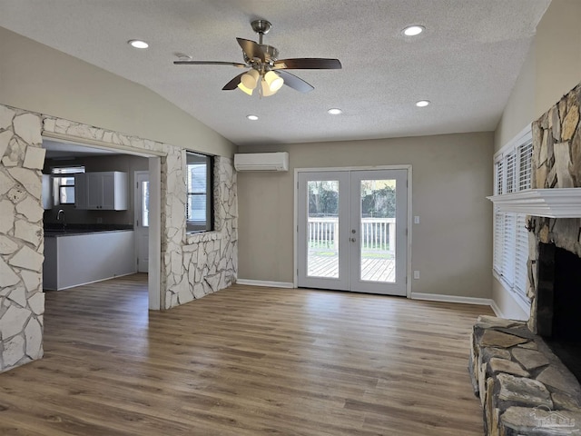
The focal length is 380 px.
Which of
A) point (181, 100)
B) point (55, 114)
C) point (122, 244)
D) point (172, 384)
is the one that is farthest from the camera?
point (122, 244)

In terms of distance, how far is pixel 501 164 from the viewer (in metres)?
4.85

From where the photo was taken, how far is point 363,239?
6.14m

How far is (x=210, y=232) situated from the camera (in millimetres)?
6188

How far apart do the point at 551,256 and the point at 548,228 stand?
0.24 meters

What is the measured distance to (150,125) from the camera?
15.8 feet

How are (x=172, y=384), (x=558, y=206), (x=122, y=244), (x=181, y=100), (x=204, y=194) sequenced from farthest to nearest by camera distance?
1. (x=122, y=244)
2. (x=204, y=194)
3. (x=181, y=100)
4. (x=172, y=384)
5. (x=558, y=206)

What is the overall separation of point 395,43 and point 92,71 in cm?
306

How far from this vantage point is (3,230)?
10.6 feet

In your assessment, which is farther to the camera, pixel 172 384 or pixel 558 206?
pixel 172 384

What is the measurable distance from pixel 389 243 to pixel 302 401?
368 centimetres

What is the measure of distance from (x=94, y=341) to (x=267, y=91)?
3.12 meters

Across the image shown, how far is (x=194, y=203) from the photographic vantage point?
253 inches

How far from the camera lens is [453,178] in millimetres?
5656

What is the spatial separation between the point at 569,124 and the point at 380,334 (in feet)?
9.07

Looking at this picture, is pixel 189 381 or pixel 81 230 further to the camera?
pixel 81 230

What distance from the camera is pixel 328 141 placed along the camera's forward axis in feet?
20.7

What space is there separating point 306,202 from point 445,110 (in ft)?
8.65

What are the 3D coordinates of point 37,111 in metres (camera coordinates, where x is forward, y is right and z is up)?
(3.46, -2.30, 0.97)

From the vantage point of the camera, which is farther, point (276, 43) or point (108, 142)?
point (108, 142)

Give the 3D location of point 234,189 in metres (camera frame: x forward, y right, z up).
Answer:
(6.87, -1.01, 0.52)

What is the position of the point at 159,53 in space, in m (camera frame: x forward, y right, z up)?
(3.71, -1.28, 1.61)

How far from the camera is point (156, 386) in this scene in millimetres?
2992
